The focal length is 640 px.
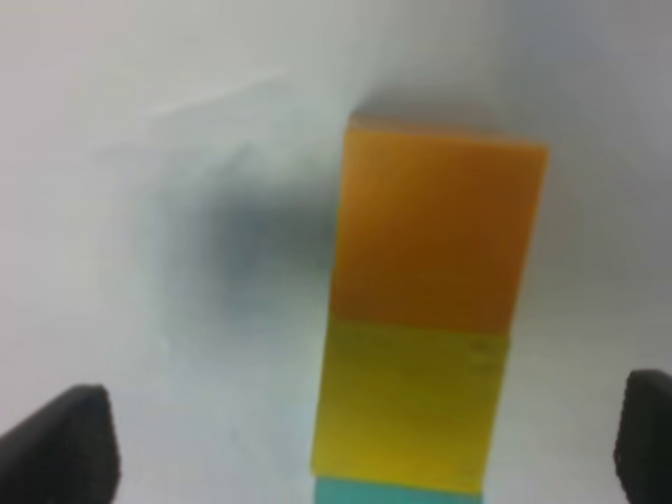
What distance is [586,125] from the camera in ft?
0.52

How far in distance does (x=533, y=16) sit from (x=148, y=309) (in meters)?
0.12

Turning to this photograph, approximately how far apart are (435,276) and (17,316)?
0.394ft

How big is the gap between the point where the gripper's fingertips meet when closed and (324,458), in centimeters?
2.7

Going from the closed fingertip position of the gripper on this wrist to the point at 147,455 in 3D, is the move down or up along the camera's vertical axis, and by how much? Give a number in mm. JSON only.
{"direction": "down", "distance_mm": 30}

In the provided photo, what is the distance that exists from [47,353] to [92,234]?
0.125 feet

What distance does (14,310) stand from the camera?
0.18m

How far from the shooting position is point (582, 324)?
0.562 feet

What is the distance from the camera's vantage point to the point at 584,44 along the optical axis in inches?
6.03

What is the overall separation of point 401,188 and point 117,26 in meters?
0.09

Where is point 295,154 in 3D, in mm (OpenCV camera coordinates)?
(-11, -26, 167)

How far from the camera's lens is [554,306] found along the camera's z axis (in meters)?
0.17

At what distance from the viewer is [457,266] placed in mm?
133

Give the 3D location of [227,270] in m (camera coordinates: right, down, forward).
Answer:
(-0.030, 0.005, 0.176)

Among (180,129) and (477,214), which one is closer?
(477,214)

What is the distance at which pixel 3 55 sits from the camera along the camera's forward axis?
16.3cm

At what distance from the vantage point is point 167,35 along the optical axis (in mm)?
160

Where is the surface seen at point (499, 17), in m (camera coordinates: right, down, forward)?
(0.038, -0.056, 0.154)

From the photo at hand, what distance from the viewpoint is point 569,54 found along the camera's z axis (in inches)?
6.07

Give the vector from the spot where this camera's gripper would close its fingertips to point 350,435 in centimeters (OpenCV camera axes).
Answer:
(0.0, 1.0, 2.0)

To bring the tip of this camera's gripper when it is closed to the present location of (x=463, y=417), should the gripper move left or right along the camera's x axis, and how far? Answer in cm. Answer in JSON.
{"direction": "right", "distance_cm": 2.5}

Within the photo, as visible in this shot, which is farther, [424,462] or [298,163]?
[298,163]

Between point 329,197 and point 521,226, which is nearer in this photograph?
point 521,226

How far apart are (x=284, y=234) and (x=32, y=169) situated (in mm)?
68

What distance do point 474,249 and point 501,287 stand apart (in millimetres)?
10
